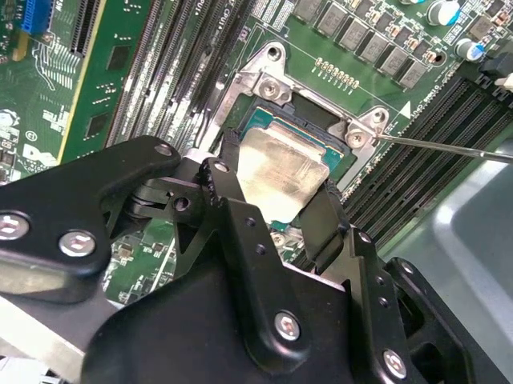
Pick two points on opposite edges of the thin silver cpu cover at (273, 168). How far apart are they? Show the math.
Physical size ~ 4.2 cm
Edges: (241, 143), (311, 197)
Size in the image = sqrt((311 - 241)**2 + (197 - 143)**2) = 88 px
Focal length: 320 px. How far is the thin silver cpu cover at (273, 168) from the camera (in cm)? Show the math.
Depth = focal length * physical size / size in the image = 320 * 4.2 / 88 = 15.3 cm
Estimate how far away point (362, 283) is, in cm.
8.9
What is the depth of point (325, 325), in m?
0.08
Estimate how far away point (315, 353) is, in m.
0.07
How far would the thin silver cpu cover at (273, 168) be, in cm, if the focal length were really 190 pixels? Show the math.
Depth = focal length * physical size / size in the image = 190 * 4.2 / 88 = 9.1 cm
